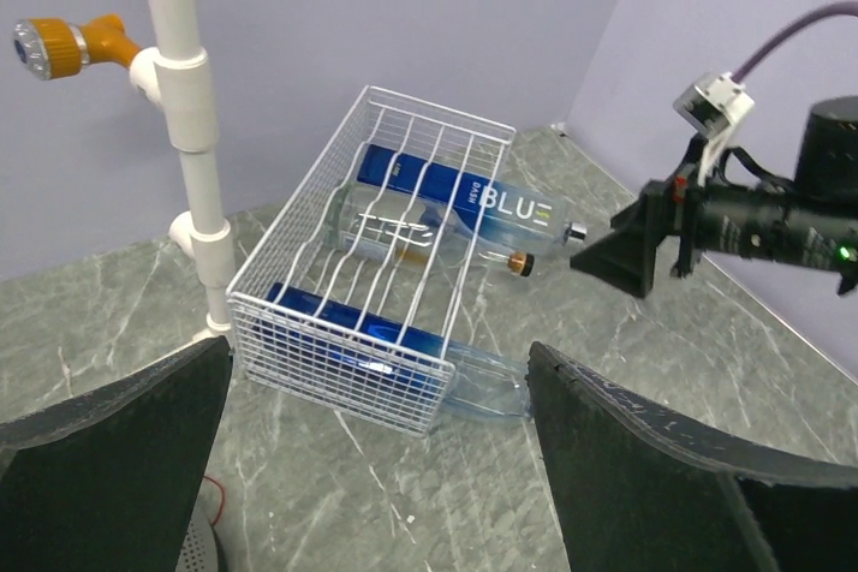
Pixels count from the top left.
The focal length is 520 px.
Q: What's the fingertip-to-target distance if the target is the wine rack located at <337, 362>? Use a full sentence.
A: Measured from the fingertips, the wine rack located at <337, 362> is 13.0 inches away.
